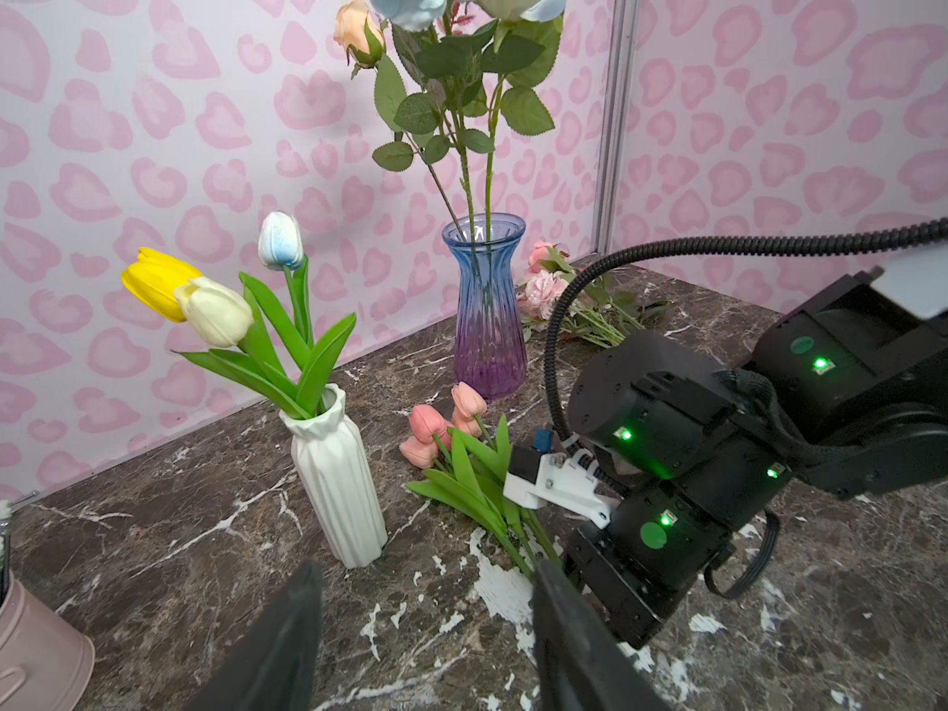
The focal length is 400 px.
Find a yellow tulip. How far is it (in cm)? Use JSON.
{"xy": [159, 272], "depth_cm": 23.5}
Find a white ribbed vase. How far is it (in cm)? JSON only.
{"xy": [329, 457], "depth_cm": 31.9}
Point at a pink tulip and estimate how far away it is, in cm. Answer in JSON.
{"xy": [420, 452], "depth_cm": 47.6}
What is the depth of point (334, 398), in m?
0.33
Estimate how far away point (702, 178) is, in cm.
72.8
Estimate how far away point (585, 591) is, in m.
0.30
